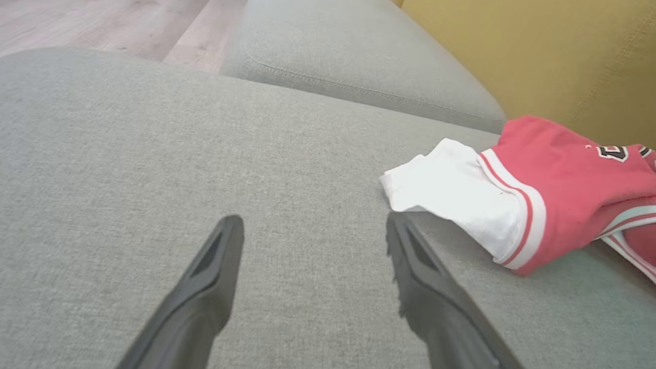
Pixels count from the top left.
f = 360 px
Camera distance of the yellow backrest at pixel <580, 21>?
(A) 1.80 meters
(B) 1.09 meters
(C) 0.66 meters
(C) 0.66 meters
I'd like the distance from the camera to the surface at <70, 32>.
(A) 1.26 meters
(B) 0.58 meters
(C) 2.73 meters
(A) 1.26 meters
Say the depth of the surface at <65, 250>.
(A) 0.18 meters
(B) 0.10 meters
(A) 0.18 meters
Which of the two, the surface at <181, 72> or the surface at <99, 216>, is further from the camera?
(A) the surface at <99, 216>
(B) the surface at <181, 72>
(B) the surface at <181, 72>
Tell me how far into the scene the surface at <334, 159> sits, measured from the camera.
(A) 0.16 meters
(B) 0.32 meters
(B) 0.32 meters
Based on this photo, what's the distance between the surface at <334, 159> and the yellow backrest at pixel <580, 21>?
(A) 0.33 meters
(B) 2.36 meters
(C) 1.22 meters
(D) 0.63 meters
(D) 0.63 meters
